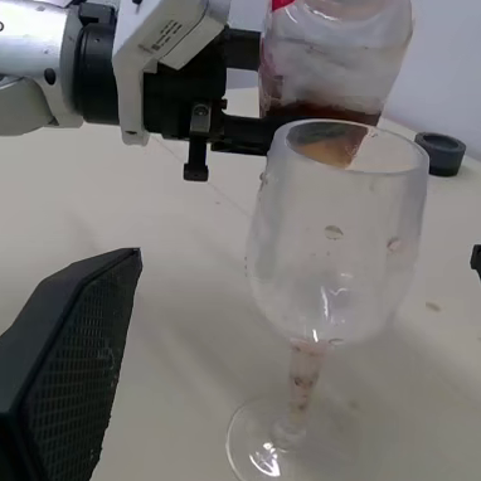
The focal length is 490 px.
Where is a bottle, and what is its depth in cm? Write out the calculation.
Position in the image: (338, 22)
Edges: (267, 14), (411, 20)
Span in the image = √((411 - 267)² + (20 - 14)²) = 144 px
Physical span ≈ 6.0 cm
Depth = focal length · physical span / span in the image = 490 · 6.0 / 144 = 20.4 cm
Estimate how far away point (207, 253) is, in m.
0.41
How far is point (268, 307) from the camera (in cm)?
20.3
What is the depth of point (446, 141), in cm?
66.3
